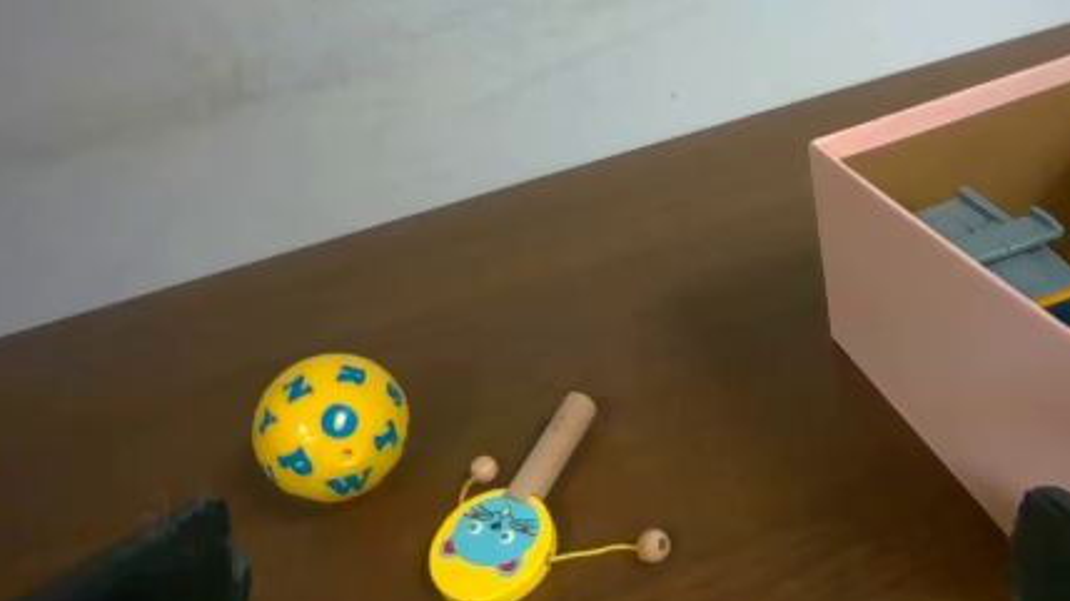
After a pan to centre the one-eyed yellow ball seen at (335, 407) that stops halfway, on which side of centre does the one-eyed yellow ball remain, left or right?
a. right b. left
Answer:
b
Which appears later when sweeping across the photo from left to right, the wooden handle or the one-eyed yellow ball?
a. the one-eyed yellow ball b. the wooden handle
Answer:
b
